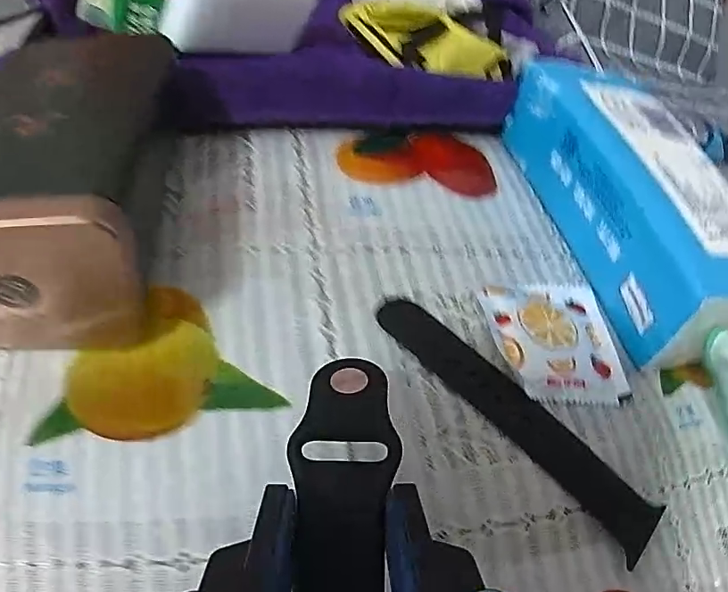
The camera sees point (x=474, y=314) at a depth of 0.220 m.
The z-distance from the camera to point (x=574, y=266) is 0.253 m.
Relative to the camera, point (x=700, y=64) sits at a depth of 0.458 m.
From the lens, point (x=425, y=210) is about 0.254 m away.
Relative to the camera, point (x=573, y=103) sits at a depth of 0.238 m.
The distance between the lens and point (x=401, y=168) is 0.269 m.
